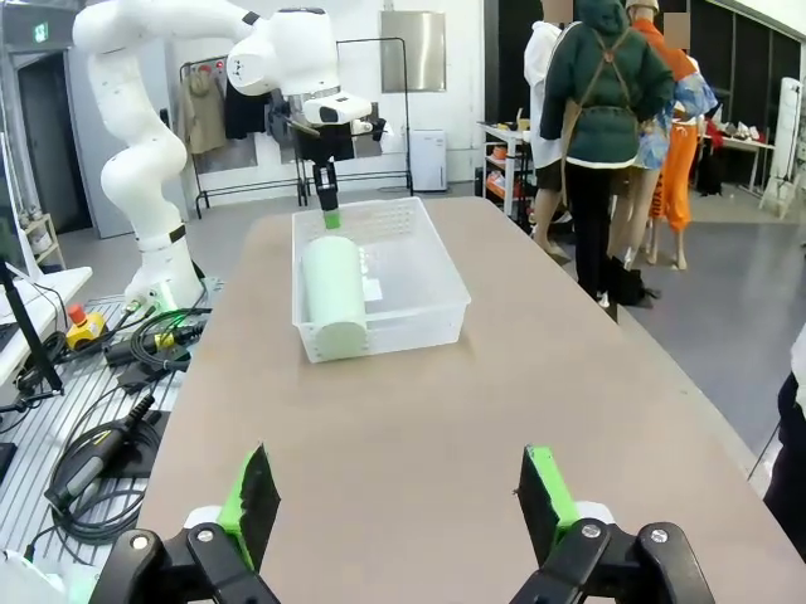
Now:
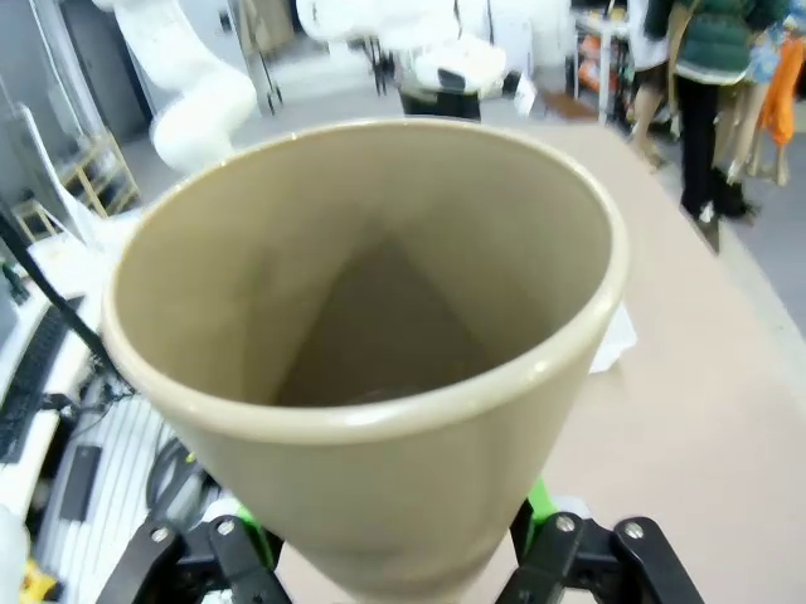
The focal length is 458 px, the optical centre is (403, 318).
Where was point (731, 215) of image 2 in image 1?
[629, 302]
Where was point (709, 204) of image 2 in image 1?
[606, 292]
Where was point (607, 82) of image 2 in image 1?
[511, 189]
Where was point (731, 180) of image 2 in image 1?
[628, 266]
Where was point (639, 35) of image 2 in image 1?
[537, 137]
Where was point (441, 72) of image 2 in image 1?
[322, 109]
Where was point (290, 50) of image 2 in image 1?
[220, 159]
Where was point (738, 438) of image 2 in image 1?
[592, 387]
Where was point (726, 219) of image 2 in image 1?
[624, 303]
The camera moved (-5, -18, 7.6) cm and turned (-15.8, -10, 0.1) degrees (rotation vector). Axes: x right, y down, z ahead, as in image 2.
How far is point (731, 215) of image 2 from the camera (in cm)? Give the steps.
Match in image 1: (629, 302)
Lens distortion: too large to triangulate
Depth by eye ≈ 186.5 cm
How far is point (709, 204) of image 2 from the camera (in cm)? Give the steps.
Match in image 1: (606, 292)
Lens distortion: too large to triangulate
Depth by eye ≈ 181.9 cm
